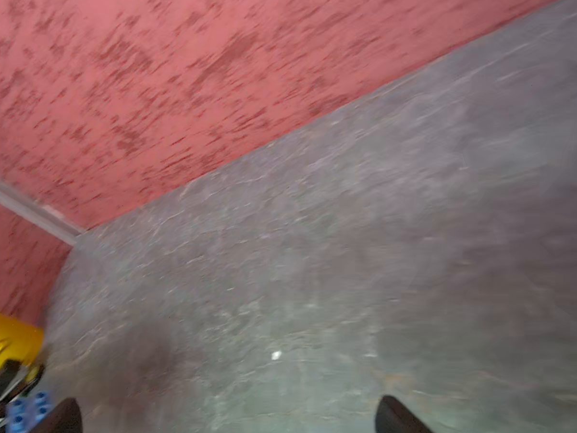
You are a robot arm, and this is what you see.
> Let me know the depth of pixel (41, 204). Give it in inches.
27.8
> Between pixel (536, 350) and pixel (423, 80), what's closest to the camera?
pixel (536, 350)
> So which is further, pixel (178, 30) or pixel (159, 275)?
pixel (159, 275)
